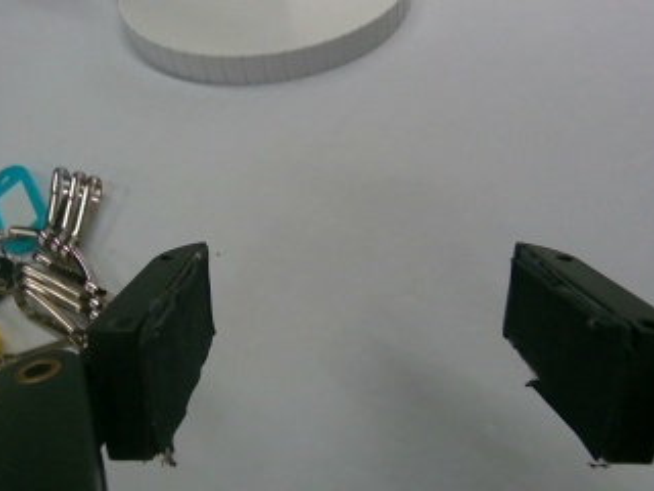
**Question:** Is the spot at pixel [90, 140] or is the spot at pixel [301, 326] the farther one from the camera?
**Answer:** The spot at pixel [90, 140]

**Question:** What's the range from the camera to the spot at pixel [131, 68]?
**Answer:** 23 cm

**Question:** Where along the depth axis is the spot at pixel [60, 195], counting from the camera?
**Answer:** 18 cm

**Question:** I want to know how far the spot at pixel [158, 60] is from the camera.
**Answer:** 23 cm

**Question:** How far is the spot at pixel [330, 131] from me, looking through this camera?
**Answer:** 20 cm

